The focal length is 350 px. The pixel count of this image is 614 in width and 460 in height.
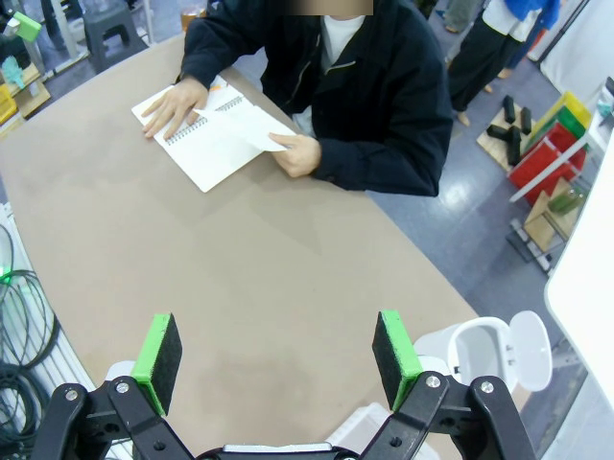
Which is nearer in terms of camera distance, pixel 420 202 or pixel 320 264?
pixel 320 264

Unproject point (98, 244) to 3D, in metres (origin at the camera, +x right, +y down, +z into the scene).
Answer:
(-0.370, 0.011, 0.543)

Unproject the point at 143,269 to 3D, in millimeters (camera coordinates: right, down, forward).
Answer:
(-275, 52, 542)

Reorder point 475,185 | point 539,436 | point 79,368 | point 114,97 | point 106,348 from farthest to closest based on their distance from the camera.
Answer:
1. point 475,185
2. point 539,436
3. point 114,97
4. point 79,368
5. point 106,348

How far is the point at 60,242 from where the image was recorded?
53.0cm

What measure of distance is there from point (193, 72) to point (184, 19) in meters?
1.67

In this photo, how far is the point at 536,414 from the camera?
1.42 m

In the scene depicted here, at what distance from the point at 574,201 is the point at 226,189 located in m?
1.62

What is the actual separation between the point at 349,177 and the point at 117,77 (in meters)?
0.60

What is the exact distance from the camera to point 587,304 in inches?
26.27

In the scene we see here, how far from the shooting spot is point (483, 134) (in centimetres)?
203.9

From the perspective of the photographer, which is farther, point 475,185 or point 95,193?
point 475,185

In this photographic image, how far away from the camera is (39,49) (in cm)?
180.8

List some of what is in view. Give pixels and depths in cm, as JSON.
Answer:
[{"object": "white bin", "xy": [480, 355], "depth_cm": 52.3}, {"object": "open spiral notebook", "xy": [203, 151], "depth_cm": 64.2}]

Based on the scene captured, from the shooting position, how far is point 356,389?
0.53m

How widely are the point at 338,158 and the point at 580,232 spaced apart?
28.37 inches

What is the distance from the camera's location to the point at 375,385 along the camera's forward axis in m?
0.53

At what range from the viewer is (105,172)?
23.45 inches
